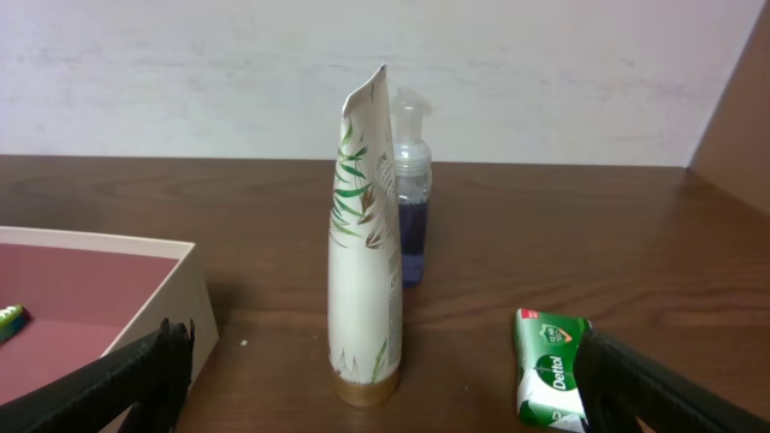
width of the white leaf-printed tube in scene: 38 mm
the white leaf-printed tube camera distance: 201 mm
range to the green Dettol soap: 291 mm
